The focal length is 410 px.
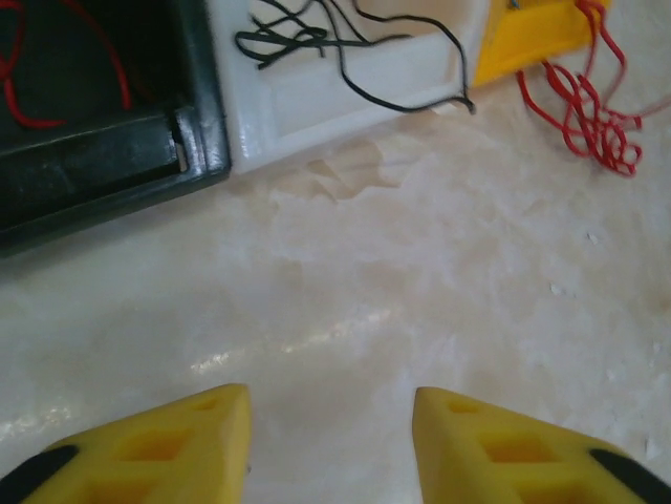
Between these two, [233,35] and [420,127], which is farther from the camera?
[420,127]

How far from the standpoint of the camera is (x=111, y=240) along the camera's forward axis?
0.14 metres

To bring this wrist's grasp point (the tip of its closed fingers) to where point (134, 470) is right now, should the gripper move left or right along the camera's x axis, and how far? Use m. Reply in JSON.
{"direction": "left", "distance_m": 0.029}

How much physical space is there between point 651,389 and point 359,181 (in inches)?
8.00

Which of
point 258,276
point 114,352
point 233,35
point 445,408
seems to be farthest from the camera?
point 258,276

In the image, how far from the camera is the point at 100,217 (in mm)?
115

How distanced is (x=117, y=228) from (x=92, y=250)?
0.01 m

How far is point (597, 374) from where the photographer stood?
0.21m

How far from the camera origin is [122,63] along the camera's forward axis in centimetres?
14.9

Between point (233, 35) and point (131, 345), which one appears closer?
point (233, 35)

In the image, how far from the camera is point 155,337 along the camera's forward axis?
13.8cm

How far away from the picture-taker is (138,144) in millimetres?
112

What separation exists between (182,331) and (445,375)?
0.361 feet

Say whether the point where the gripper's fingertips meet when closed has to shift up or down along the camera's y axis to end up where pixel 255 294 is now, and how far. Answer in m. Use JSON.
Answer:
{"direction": "up", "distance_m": 0.020}

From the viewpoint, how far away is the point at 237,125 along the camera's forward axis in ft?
0.41

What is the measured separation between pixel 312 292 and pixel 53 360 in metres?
0.09

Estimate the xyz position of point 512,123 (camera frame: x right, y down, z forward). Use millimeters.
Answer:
(108, -77, 241)

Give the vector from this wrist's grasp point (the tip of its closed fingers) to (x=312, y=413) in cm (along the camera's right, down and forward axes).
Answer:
(-0.7, 2.4, 5.8)

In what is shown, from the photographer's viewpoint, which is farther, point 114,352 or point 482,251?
point 482,251

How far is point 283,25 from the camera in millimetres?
190

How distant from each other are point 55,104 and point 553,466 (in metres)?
0.17

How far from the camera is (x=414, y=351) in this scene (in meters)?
0.17

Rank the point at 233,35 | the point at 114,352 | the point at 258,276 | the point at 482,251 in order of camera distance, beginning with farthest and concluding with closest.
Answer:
the point at 482,251 → the point at 258,276 → the point at 114,352 → the point at 233,35

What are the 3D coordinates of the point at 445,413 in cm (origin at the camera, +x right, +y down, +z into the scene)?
(2.2, 2.9, 7.6)

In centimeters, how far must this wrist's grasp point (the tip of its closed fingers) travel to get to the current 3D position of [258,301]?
6.9

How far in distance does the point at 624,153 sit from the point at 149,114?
301mm

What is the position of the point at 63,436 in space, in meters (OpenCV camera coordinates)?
(-0.079, 0.054, 0.121)
